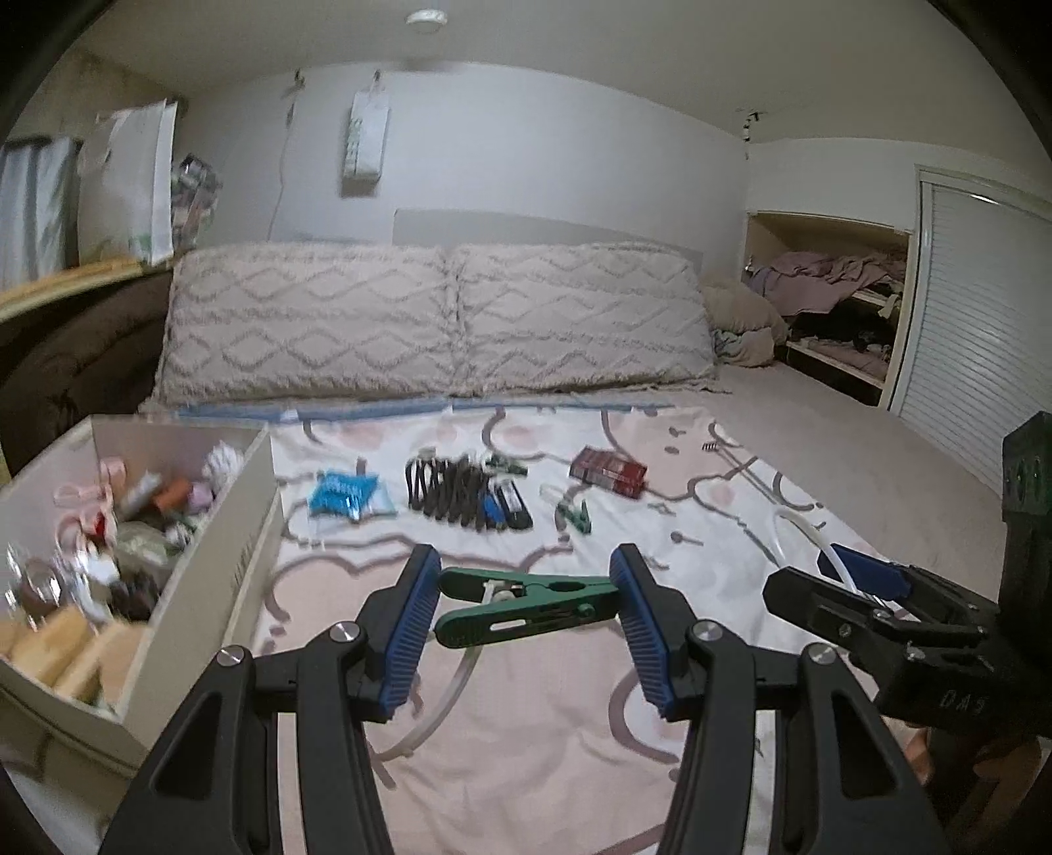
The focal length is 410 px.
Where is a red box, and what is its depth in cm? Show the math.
Pixel: (609, 471)
Opposite edges: (574, 458), (645, 483)
Span in pixels = √((645 - 574)² + (483 - 458)²) = 75 px
Physical span ≈ 9.2 cm
Distance from the camera = focal length · physical span / span in pixels = 410 · 9.2 / 75 = 50.3 cm
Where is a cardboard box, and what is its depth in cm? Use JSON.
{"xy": [217, 566], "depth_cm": 20.4}
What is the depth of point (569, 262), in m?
0.895
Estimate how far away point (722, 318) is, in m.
1.155
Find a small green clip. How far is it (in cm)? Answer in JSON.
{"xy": [579, 517], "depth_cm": 42.1}
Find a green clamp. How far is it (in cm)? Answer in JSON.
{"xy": [526, 602], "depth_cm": 10.3}
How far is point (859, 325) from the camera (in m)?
1.032
